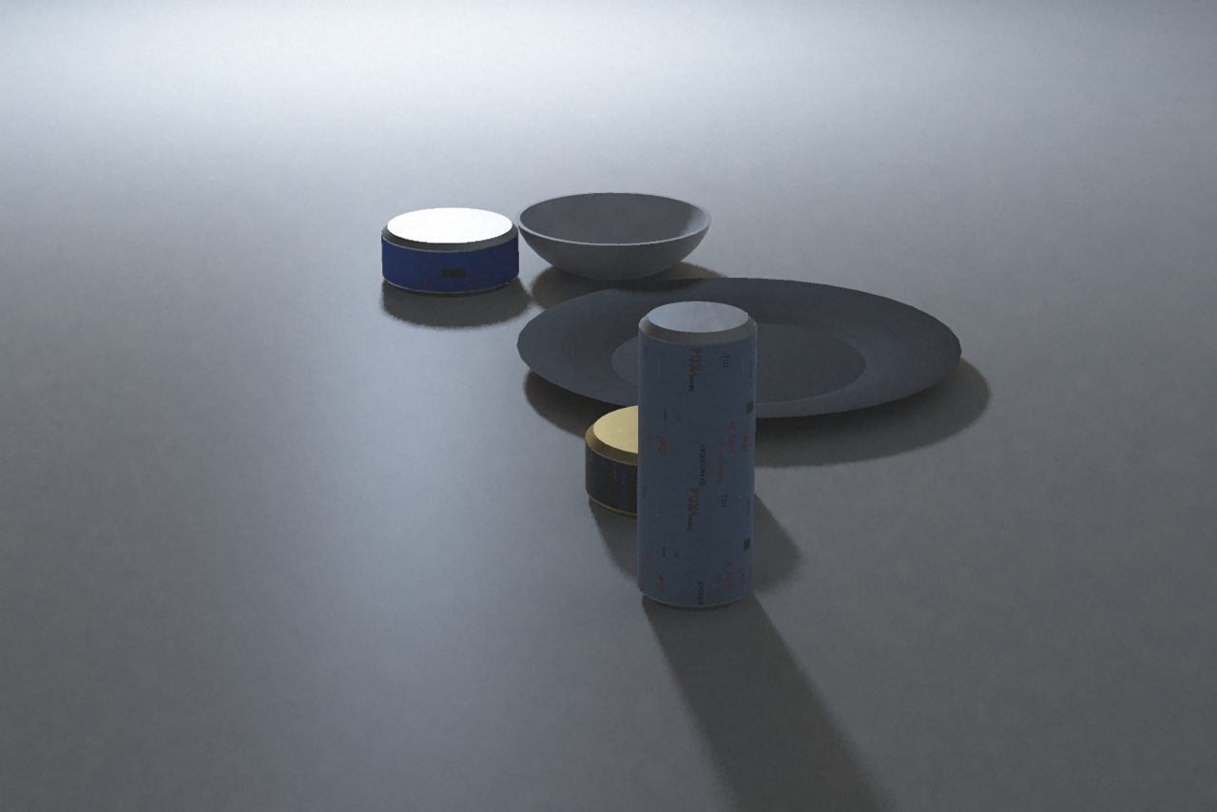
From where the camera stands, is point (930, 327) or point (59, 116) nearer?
point (930, 327)

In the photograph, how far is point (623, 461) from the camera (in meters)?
1.410

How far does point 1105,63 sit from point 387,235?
0.826 metres

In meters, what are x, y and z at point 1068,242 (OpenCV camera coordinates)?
(0.299, -0.106, 1.877)

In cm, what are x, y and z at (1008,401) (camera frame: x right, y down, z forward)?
(22.0, -0.2, 158.6)

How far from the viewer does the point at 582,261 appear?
1767 mm

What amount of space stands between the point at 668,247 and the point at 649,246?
0.014 meters

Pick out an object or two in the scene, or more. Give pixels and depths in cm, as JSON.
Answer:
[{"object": "can", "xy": [450, 252], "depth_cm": 174.9}, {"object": "bowl", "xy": [613, 226], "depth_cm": 186.2}]

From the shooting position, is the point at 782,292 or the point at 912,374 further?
the point at 782,292

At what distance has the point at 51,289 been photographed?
1.777 meters

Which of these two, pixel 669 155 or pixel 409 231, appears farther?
pixel 669 155

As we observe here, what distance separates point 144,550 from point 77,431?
17.6cm

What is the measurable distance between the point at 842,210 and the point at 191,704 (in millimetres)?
840

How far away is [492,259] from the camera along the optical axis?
5.777ft

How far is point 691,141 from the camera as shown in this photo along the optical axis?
2125mm

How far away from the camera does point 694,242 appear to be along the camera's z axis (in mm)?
1785

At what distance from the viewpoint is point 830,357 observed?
1643 millimetres

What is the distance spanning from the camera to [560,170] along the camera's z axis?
2.045 meters
